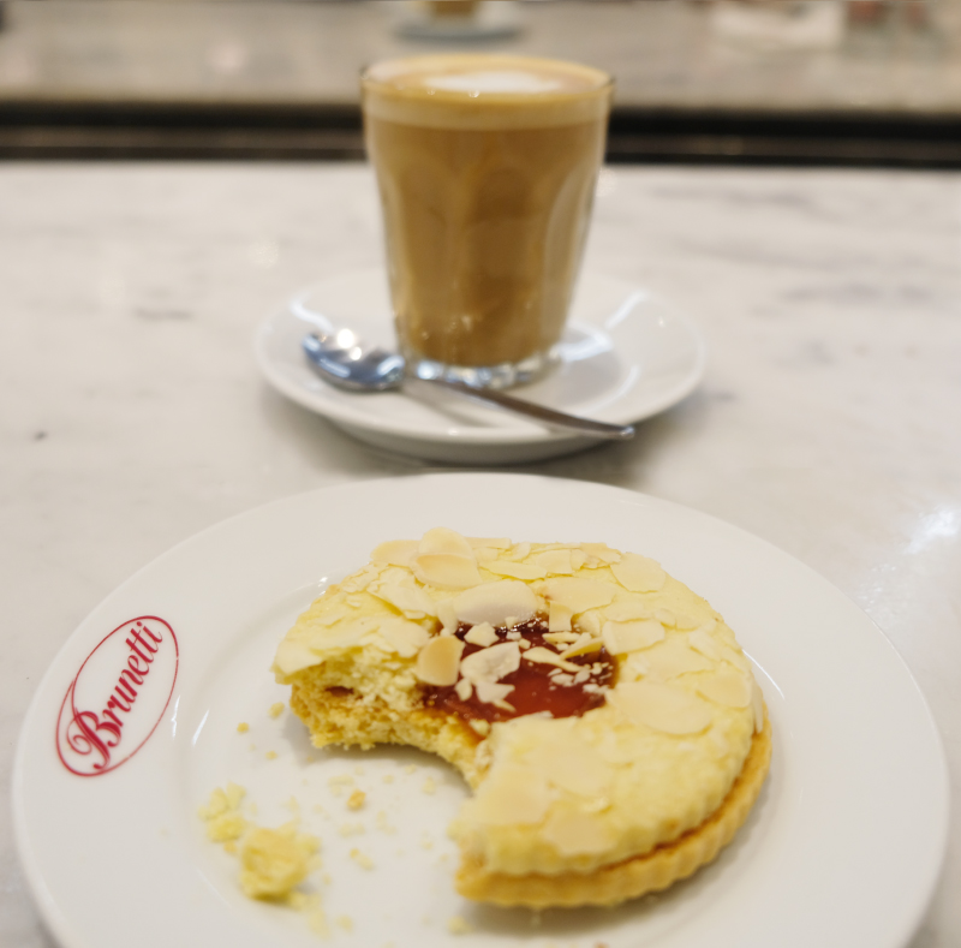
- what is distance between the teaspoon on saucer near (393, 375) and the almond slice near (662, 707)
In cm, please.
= 15.4
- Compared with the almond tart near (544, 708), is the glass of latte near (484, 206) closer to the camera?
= no
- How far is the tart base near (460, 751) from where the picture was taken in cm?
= 27.2
